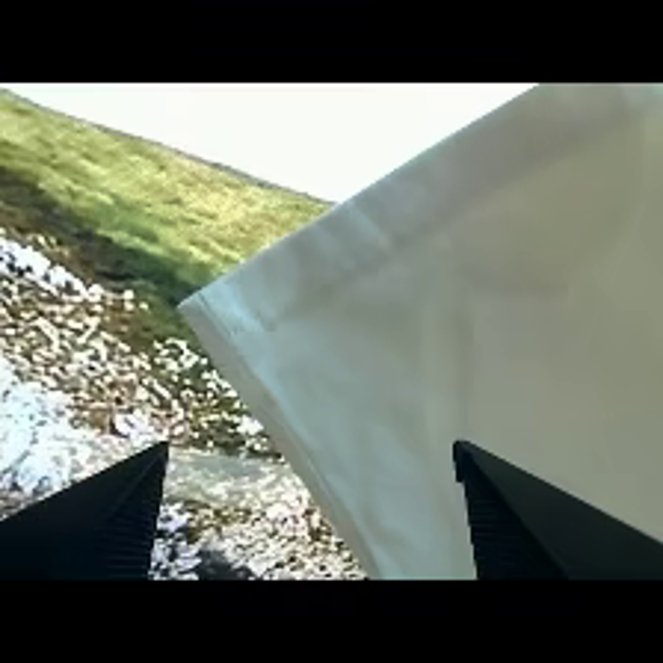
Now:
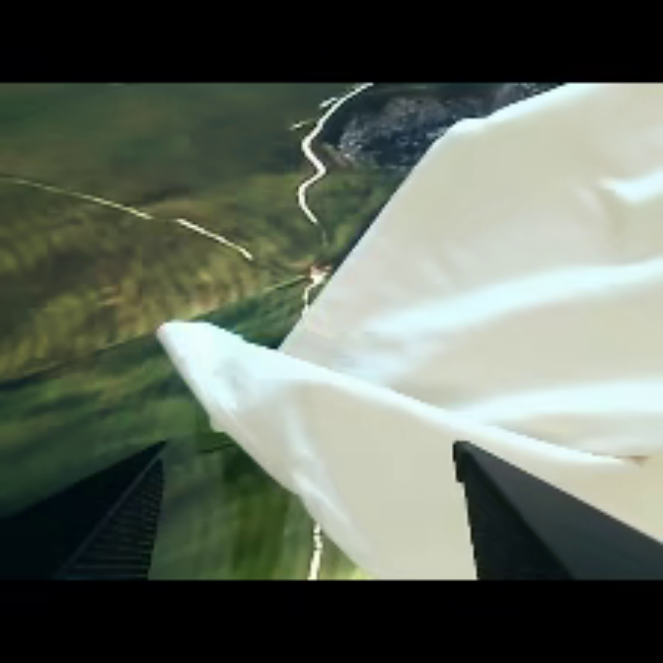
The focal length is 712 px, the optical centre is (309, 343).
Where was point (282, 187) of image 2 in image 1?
out of view
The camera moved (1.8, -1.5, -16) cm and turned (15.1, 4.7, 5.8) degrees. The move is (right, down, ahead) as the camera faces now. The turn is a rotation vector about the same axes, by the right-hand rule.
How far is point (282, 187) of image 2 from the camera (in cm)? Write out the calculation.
Match in image 1: out of view, so can't triangulate
Depth by eye ≈ 36.8 cm
